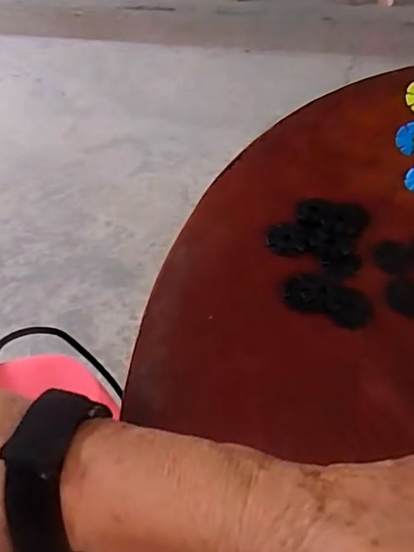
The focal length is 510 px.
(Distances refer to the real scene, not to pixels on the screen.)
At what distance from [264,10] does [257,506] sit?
174.1 cm

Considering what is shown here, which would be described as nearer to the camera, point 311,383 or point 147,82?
point 311,383

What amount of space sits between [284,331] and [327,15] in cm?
156.0

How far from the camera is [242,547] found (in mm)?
185

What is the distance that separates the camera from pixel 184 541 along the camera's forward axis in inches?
7.57

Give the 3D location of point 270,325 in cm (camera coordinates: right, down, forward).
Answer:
(4.5, 3.3, 36.6)

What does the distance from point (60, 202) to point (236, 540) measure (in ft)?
3.555

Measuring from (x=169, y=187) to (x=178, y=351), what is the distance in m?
0.857

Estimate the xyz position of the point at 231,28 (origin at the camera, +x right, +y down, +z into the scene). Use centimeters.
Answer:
(8.4, -85.0, 161.8)

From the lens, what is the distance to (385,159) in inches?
17.45

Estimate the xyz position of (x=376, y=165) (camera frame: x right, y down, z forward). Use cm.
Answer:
(15.4, -10.0, 44.3)

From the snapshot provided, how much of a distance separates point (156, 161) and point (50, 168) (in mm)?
259

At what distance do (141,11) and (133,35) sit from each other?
11.8 cm

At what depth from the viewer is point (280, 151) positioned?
1.527 ft

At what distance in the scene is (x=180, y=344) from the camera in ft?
1.181

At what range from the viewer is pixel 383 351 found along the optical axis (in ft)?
1.142

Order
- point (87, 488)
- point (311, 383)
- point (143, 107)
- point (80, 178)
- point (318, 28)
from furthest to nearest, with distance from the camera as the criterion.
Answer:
1. point (318, 28)
2. point (143, 107)
3. point (80, 178)
4. point (311, 383)
5. point (87, 488)

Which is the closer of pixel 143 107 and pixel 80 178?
pixel 80 178

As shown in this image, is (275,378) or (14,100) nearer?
(275,378)

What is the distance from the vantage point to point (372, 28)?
4.912ft

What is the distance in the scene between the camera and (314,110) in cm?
49.9

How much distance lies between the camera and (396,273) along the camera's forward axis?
38.1 cm

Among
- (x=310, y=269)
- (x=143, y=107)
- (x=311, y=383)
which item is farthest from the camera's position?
(x=143, y=107)
